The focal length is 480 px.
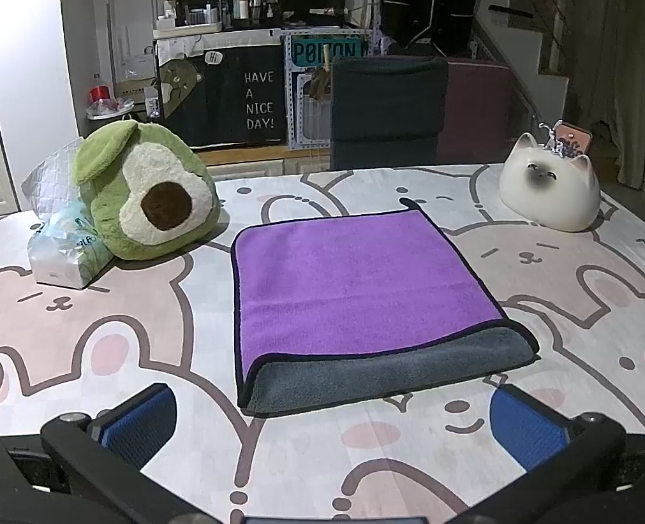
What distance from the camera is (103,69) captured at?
2261 mm

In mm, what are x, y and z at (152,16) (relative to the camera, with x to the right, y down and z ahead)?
(-931, -1341, 2237)

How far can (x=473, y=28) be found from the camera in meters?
2.12

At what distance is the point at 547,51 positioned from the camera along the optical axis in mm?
2290

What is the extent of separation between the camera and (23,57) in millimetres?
1775

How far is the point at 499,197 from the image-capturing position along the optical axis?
78.4cm

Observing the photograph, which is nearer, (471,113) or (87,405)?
(87,405)

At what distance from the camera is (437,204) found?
0.75 meters

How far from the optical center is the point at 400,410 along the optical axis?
414mm

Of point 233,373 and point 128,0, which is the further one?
point 128,0

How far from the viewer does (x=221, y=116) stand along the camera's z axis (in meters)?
2.27

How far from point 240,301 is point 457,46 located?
2.10 meters

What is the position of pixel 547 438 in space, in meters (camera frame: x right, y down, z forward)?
(0.056, 0.044, 0.103)

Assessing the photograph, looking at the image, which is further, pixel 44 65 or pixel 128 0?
pixel 128 0

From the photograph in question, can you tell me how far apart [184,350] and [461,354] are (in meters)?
0.28

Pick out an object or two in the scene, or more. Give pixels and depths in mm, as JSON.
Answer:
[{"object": "white cat figurine", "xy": [550, 189], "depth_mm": 669}, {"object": "towel", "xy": [360, 284], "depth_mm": 567}, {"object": "bunny-print tabletop", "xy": [80, 342], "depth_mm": 480}, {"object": "plastic-wrapped tissue pack", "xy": [64, 246], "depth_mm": 535}, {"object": "avocado plush", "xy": [147, 201], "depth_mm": 580}]

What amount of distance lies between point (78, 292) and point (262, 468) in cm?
35.2

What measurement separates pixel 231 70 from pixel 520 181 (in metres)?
1.81
